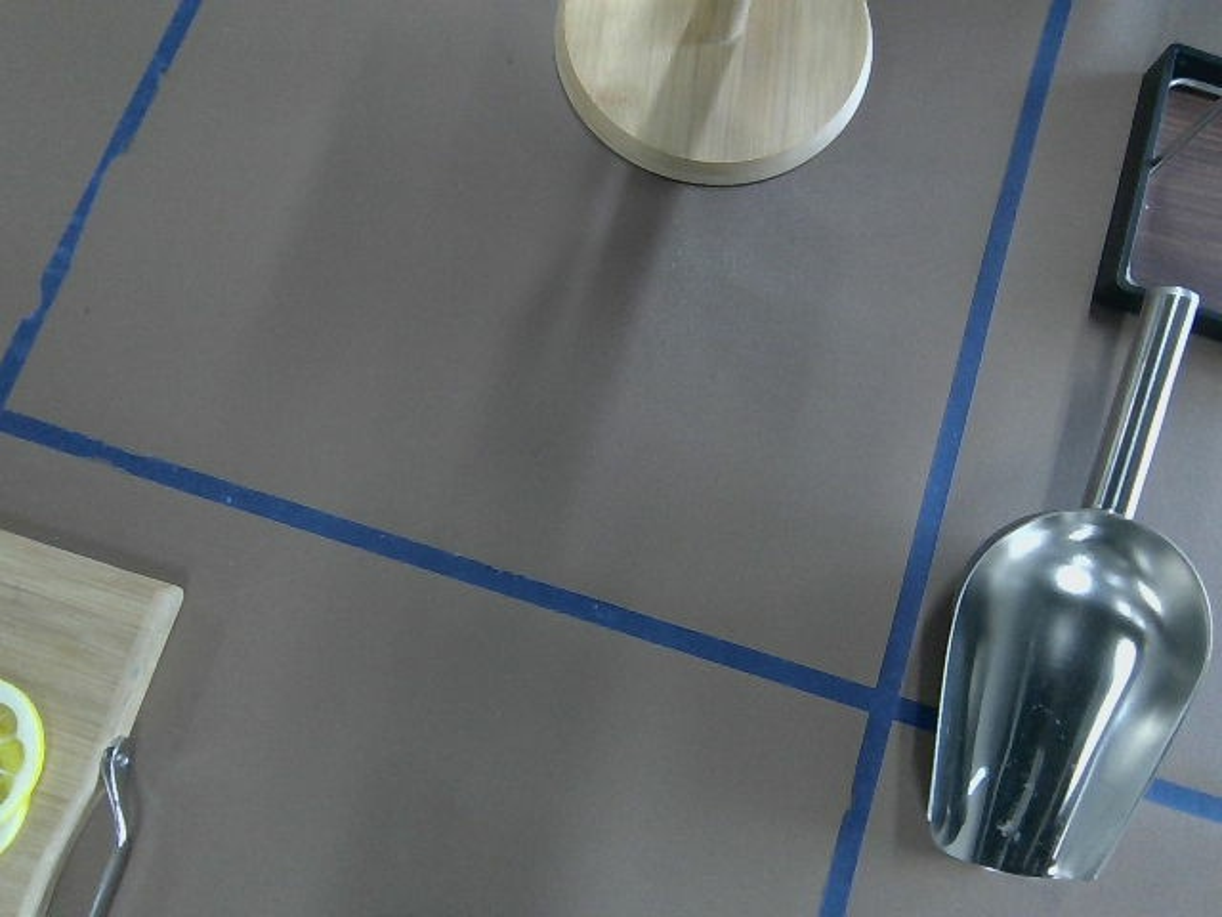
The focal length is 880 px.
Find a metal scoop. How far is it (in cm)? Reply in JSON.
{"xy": [1060, 705], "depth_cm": 33.2}
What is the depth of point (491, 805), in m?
0.351
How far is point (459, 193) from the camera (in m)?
0.402
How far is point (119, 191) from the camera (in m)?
0.398
